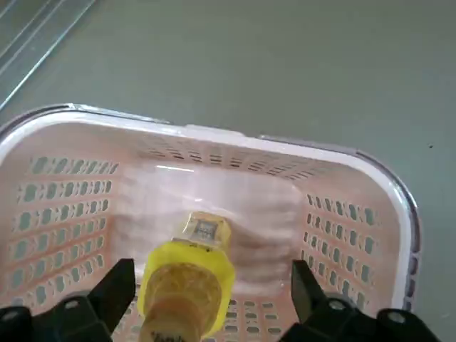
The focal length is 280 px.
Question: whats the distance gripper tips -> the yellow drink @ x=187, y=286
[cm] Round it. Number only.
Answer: 2

